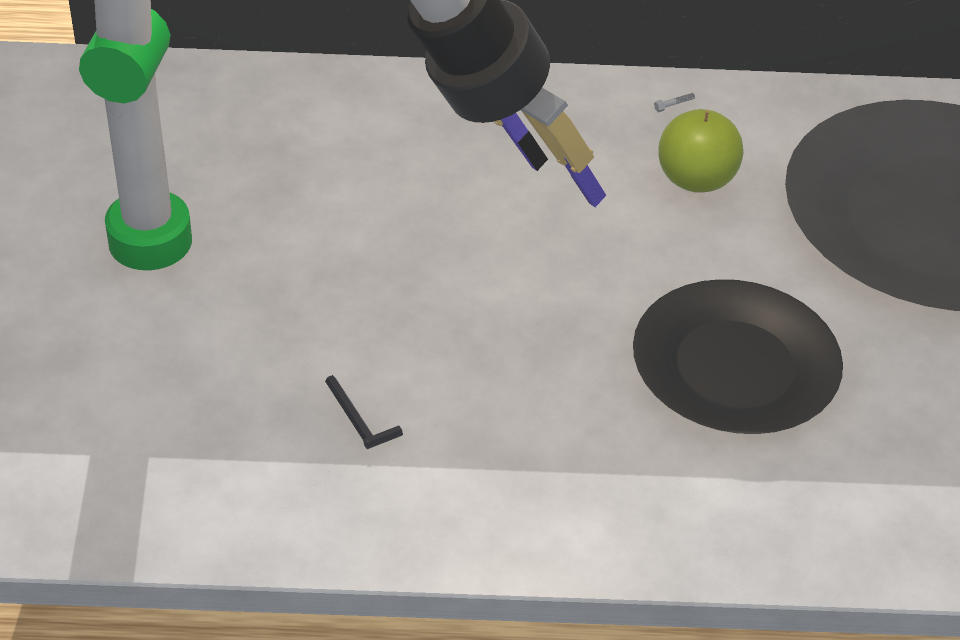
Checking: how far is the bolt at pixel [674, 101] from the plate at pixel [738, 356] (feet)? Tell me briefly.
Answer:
About 1.0 feet, straight-line.
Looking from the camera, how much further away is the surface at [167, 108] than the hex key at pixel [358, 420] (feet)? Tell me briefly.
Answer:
My estimate is 0.8 feet.
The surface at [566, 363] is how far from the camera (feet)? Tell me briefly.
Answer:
Close to 4.6 feet.
